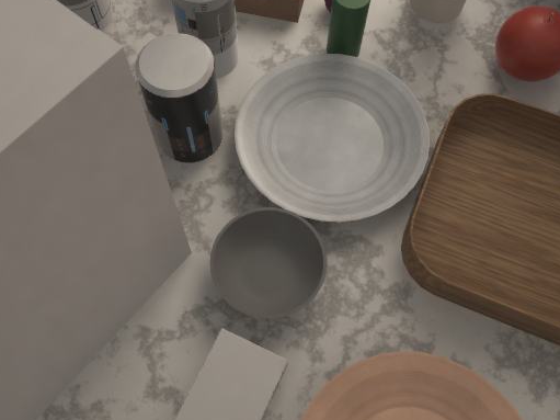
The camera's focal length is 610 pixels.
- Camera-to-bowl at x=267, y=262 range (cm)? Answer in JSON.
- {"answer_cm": 55.9}
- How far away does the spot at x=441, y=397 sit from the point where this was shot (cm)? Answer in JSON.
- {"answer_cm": 50.9}
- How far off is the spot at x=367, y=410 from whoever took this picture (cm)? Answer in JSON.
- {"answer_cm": 50.6}
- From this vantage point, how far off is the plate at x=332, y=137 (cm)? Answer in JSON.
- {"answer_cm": 61.3}
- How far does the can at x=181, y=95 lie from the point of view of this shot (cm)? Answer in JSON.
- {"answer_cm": 49.5}
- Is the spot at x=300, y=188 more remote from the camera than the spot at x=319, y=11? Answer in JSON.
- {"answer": false}
